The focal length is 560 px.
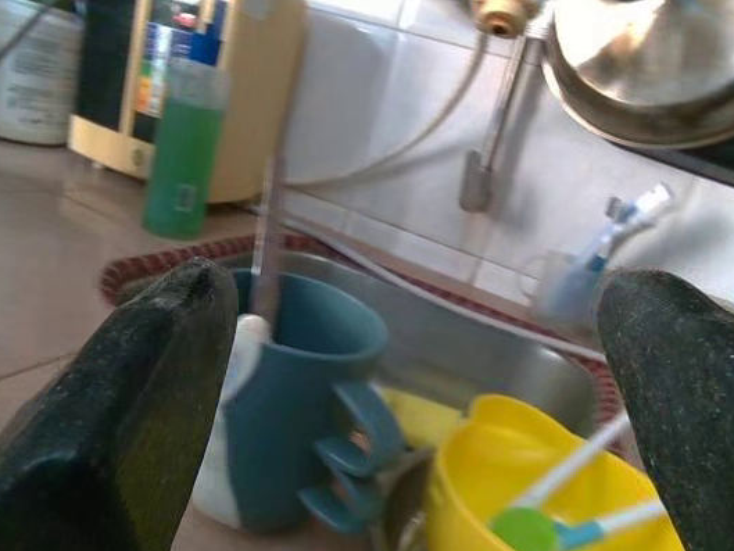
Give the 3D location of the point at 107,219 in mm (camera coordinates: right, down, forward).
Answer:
(-260, -56, 559)

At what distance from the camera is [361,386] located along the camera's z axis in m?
0.21

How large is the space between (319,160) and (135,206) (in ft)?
0.83

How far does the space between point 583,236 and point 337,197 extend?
0.32m

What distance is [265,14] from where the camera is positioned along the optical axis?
0.61 m

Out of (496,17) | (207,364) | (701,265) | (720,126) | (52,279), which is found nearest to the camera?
(207,364)

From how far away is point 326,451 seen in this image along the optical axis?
214 millimetres

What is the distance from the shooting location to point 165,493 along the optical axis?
0.07 metres

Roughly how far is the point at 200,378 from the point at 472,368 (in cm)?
57.9

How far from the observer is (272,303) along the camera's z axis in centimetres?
27.3

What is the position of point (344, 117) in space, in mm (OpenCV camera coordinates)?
(-29, -211, 739)

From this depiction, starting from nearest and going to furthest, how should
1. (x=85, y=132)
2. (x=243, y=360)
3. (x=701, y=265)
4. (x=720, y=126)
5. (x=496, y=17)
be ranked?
(x=243, y=360)
(x=496, y=17)
(x=720, y=126)
(x=701, y=265)
(x=85, y=132)

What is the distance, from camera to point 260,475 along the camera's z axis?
0.22m

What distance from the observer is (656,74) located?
0.53 metres

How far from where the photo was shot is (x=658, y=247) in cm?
62.4

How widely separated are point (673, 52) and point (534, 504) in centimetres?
46.7

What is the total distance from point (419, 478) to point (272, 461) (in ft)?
0.29

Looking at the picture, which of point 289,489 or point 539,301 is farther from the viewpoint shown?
point 539,301

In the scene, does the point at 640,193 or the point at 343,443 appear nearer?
the point at 343,443

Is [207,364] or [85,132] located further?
[85,132]

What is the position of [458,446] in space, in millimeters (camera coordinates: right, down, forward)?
(41, 76, 252)

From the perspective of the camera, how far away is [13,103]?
71.1 cm

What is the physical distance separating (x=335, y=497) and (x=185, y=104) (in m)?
0.42
